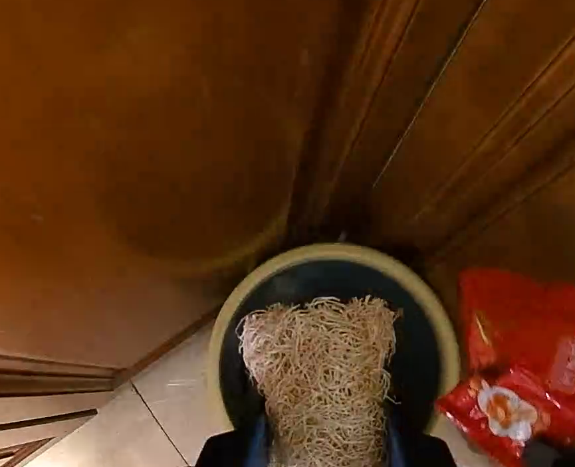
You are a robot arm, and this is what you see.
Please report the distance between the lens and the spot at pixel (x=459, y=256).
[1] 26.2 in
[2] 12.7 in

2

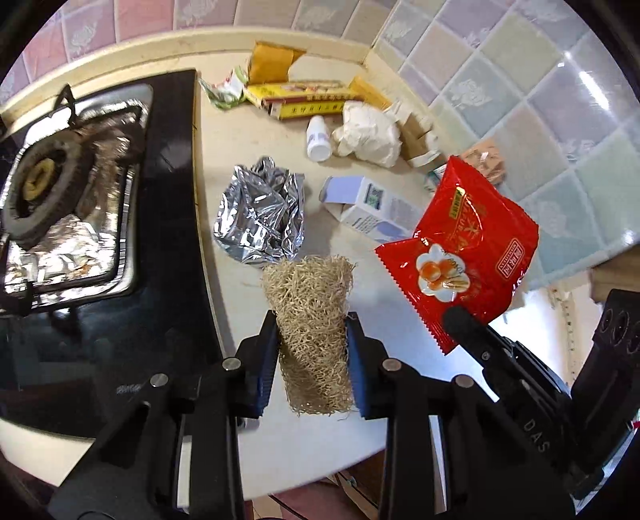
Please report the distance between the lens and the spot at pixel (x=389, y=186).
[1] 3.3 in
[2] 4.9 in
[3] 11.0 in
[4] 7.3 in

3

